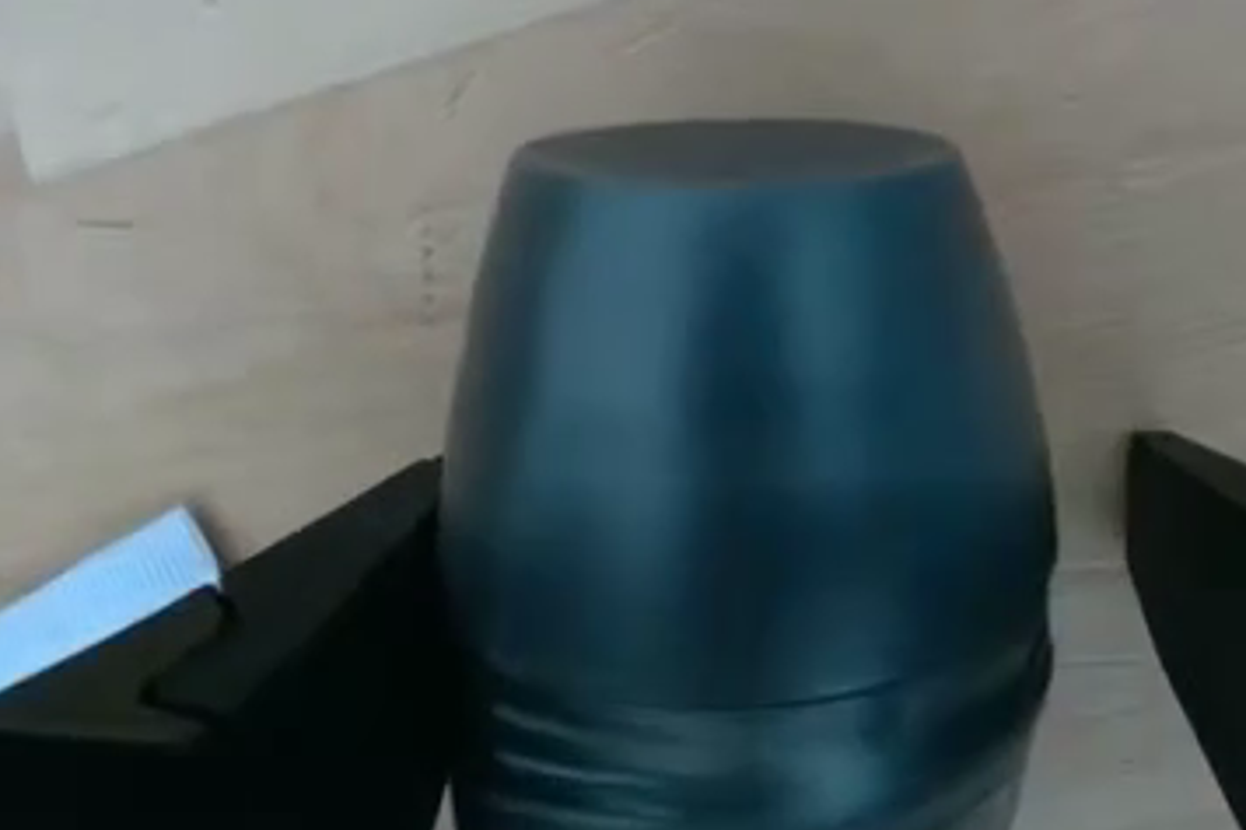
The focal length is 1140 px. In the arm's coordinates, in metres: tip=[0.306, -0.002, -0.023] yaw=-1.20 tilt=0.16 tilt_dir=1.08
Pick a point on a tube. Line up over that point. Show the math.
Tube: pixel (747, 460)
Spot straight below the gripper: (807, 475)
Gap right in the picture ≈ -0.003 m
Gap up in the picture ≈ 0.015 m
Picture right, in the arm's axes = (cos(yaw), sin(yaw)) = (cos(-1.20), sin(-1.20)) = (0.362, -0.932)
Picture up, in the arm's axes = (-sin(yaw), cos(yaw)) = (0.932, 0.362)
Move = gap right × picture right + gap up × picture up = -0.003 × (0.362, -0.932) + 0.015 × (0.932, 0.362) = (0.013, 0.008) m
New position = tip + move = (0.306, -0.002) + (0.013, 0.008) = (0.319, 0.006) m
Distance to move = √(0.013² + 0.008²) = 0.015 m
Already lined up (within 0.02 m)? 0.015 < 0.02, so yes
